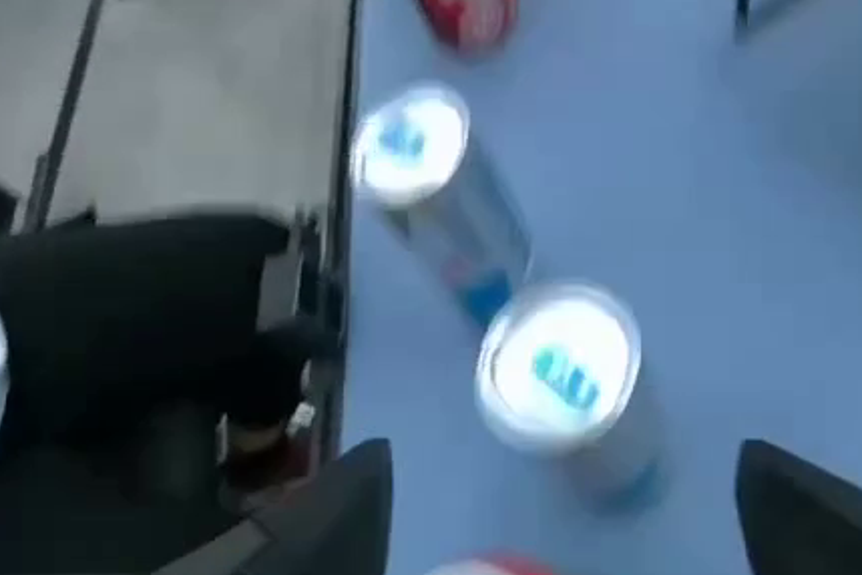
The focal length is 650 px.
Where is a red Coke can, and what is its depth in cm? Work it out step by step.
Location: (479, 33)
Opposite edges: (431, 23), (513, 23)
Size in pixels = 513 - 431 = 82 px
Physical size ≈ 5.8 cm
Depth = focal length · physical size / size in pixels = 650 · 5.8 / 82 = 46.0 cm
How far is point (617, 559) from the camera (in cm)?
30.6
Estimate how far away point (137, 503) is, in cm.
65.9
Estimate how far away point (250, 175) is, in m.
1.88
